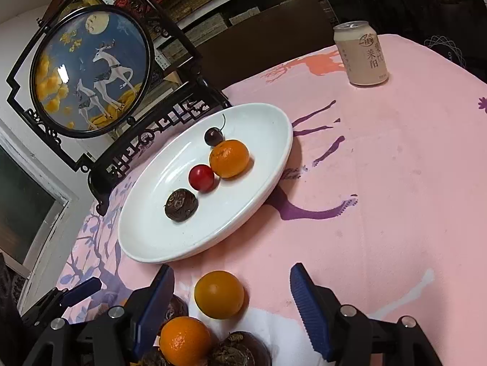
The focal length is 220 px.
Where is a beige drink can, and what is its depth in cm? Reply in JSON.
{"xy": [361, 53], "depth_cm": 19.2}
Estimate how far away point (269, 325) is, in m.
0.135
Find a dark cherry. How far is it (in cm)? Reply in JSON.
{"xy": [214, 136], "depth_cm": 30.2}
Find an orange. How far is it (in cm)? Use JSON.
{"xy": [219, 294], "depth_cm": 14.0}
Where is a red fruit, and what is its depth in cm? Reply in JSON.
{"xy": [201, 178], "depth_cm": 24.7}
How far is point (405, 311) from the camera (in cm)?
9.0
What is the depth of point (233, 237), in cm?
20.2
